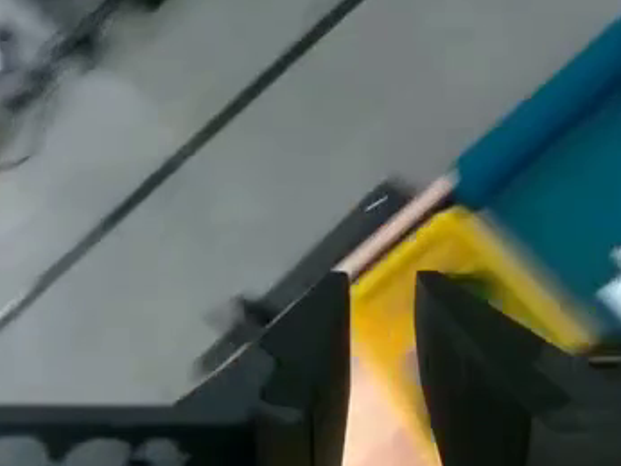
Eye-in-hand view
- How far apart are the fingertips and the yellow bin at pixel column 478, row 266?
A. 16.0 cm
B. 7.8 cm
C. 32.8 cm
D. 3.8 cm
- C
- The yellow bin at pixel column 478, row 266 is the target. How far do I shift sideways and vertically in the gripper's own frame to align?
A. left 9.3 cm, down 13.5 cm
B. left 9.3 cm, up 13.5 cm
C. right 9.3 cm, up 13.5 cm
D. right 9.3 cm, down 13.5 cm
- D
